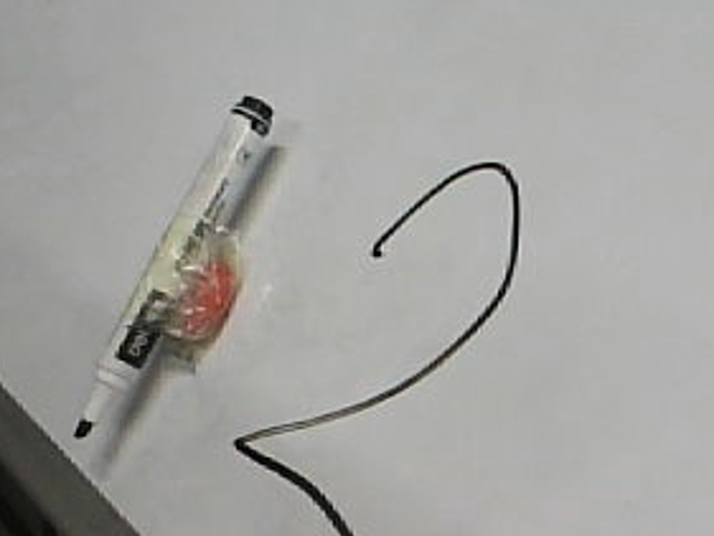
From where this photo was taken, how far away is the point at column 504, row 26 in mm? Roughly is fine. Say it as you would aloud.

Four hundred thirty millimetres.

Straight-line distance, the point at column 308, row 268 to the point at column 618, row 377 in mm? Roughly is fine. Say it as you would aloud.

One hundred forty millimetres.

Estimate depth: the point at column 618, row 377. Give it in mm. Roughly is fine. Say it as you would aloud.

Three hundred thirty-two millimetres.

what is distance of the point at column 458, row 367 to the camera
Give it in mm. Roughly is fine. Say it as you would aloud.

Three hundred seventy-one millimetres.

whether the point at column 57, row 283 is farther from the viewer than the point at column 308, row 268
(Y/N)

Y.

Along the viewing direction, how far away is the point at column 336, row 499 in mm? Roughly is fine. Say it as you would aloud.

Three hundred seventy-eight millimetres.

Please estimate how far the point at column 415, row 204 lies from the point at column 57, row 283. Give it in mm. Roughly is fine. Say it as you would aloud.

One hundred ninety-four millimetres.

